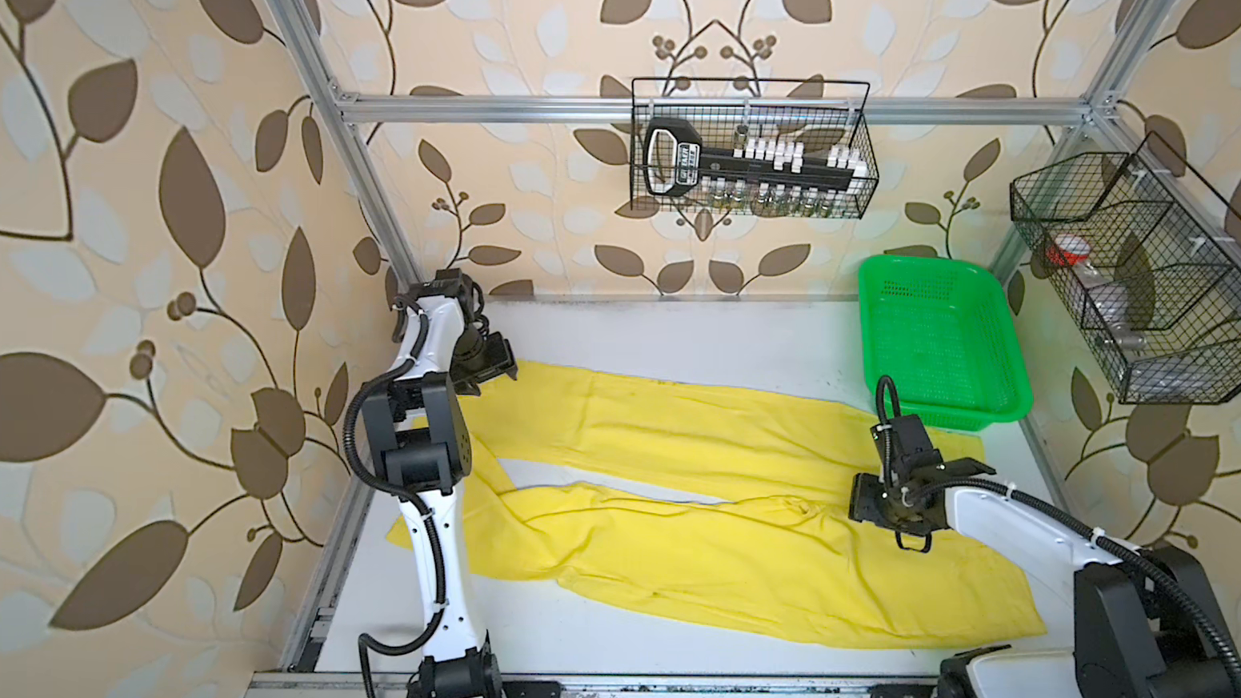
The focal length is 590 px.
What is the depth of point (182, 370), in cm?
66.9
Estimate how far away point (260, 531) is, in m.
0.800
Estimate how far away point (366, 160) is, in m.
1.015
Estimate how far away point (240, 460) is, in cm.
74.9
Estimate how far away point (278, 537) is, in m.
0.838
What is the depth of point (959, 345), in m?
1.150
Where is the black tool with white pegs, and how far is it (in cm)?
(676, 162), 86.1 cm
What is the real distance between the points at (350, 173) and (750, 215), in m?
0.714
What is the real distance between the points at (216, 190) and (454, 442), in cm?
44.0
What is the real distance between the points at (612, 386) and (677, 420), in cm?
14.2
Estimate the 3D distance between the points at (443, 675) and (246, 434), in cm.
40.8
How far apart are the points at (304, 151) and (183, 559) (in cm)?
58.6
